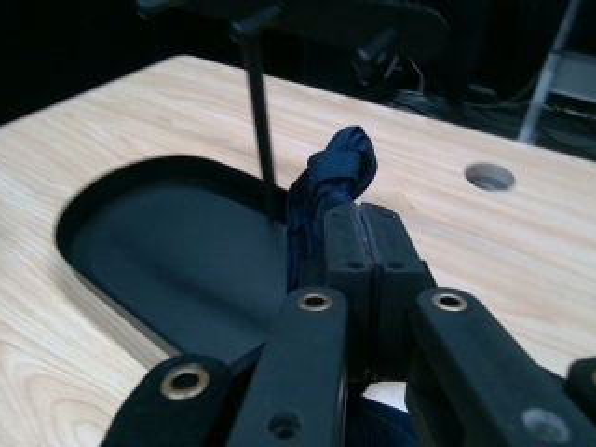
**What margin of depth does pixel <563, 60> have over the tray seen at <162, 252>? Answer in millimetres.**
929

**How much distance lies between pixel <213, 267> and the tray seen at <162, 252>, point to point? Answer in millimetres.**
48

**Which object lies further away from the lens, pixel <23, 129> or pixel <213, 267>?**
pixel <23, 129>

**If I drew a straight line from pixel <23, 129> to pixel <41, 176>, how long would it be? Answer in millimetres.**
125

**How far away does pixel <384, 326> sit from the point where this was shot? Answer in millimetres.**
83

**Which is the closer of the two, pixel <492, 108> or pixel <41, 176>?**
pixel <41, 176>

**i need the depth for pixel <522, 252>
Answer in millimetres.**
317

